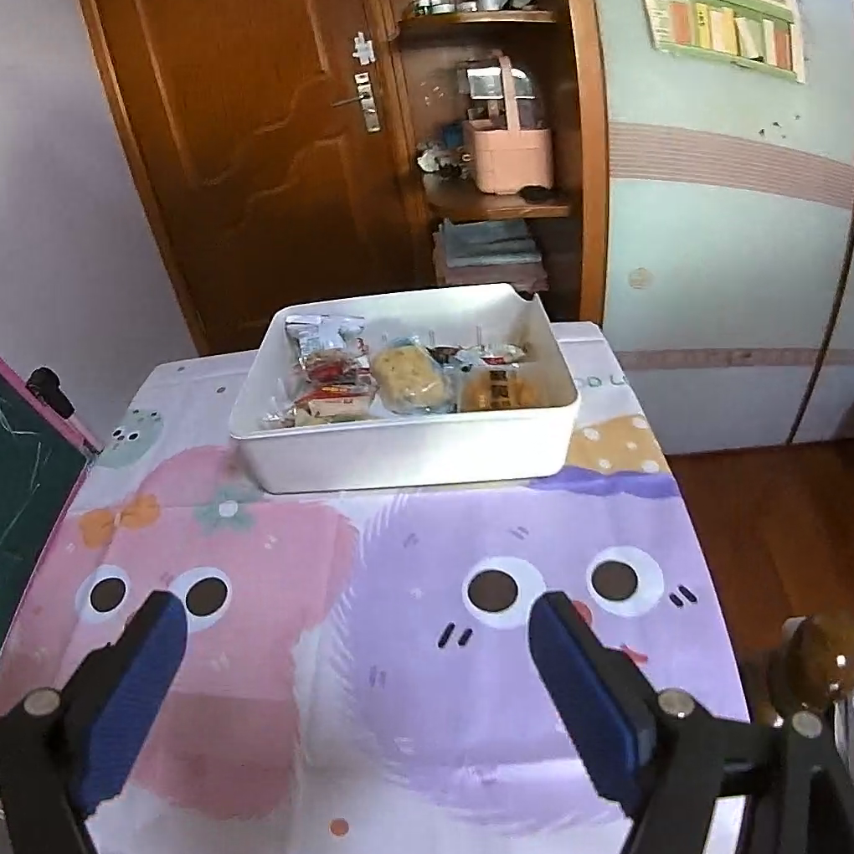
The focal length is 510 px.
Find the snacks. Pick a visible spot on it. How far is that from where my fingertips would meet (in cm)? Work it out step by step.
Where the fingertips would meet: at (360, 599), depth ≈ 12.9 cm
Snacks: at (409, 375), depth ≈ 51.0 cm
Forward = object depth − fingertip depth = 51.0 − 12.9 = 38.1 cm
Right of the fingertips ≈ 5.3 cm
Down from the fingertips ≈ -12.0 cm
Distance = √(forward² + right² + down²) = √(38.1² + 5.3² + (-12.0)²) = 40.3 cm
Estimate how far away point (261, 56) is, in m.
1.158
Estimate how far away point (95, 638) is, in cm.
41.3
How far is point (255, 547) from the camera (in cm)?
46.3
